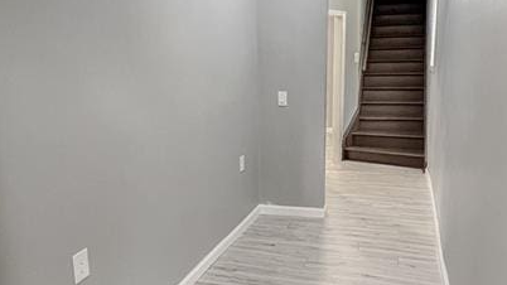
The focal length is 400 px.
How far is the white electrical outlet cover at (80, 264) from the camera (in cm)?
156.1
